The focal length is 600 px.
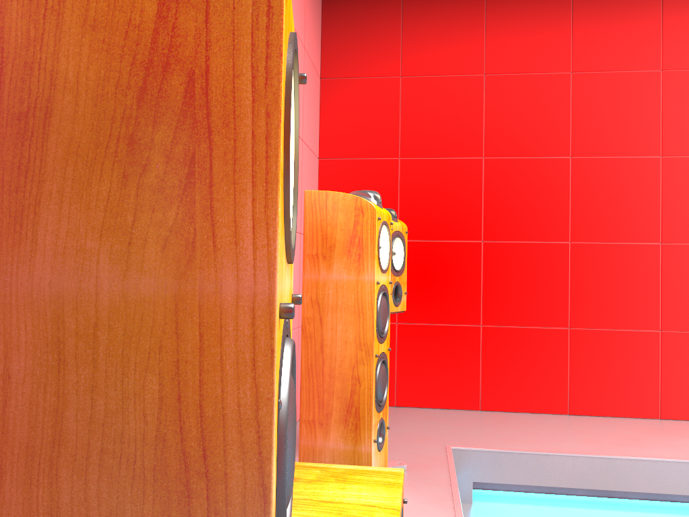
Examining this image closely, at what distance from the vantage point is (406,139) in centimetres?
362

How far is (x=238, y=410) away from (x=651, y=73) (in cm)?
380

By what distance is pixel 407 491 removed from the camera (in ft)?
7.16

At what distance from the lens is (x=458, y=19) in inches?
142

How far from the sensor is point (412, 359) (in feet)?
11.7

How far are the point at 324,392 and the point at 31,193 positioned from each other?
60.2 inches

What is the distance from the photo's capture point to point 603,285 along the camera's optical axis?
3.45 m

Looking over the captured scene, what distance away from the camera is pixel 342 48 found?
3.69m

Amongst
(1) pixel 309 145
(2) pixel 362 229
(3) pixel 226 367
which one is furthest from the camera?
(1) pixel 309 145

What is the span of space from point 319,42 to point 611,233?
2078mm

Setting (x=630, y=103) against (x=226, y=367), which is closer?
(x=226, y=367)

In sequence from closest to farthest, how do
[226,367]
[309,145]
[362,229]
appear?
[226,367], [362,229], [309,145]

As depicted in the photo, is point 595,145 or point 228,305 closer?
point 228,305

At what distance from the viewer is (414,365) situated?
141 inches

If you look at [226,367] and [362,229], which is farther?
[362,229]

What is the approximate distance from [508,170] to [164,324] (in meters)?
3.43

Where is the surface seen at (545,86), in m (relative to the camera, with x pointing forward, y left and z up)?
(3.52, -1.19, 1.02)

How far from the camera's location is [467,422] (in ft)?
10.6

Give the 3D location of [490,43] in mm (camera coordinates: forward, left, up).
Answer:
(3572, -872, 1287)

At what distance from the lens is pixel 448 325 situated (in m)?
3.56

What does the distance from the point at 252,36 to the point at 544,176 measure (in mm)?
3424

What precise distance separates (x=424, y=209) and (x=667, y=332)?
1546 millimetres

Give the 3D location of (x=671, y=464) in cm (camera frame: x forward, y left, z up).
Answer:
(263, -144, -91)
